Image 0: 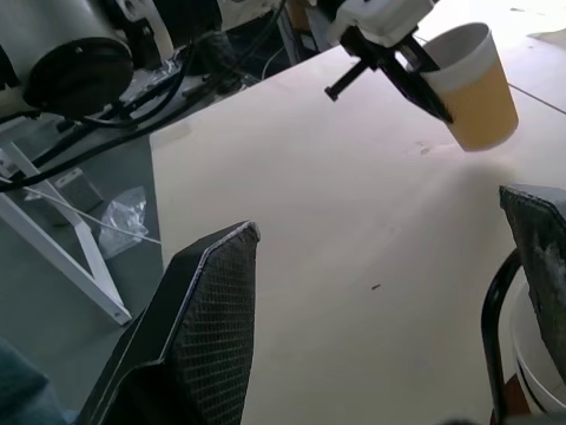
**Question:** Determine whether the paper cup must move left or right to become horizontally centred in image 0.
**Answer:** left

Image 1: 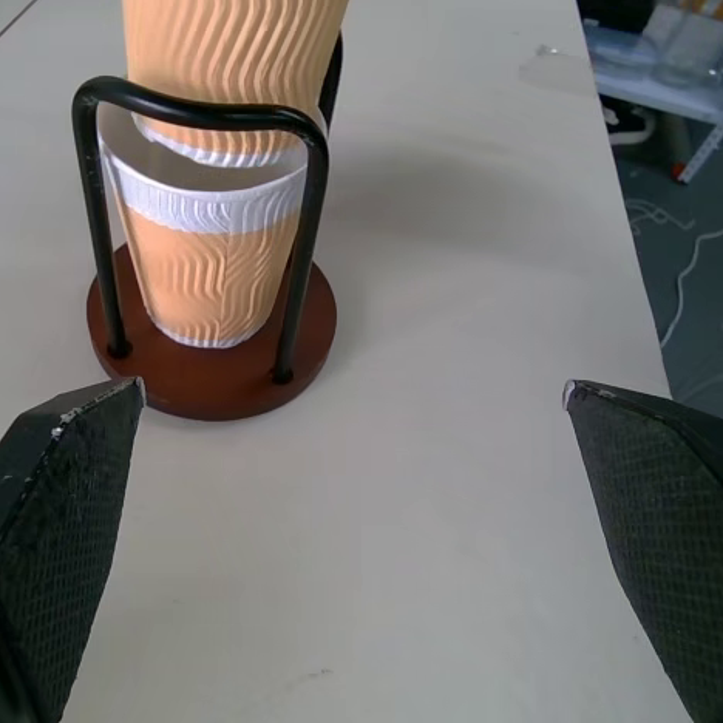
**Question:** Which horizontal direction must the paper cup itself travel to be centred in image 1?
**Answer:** right

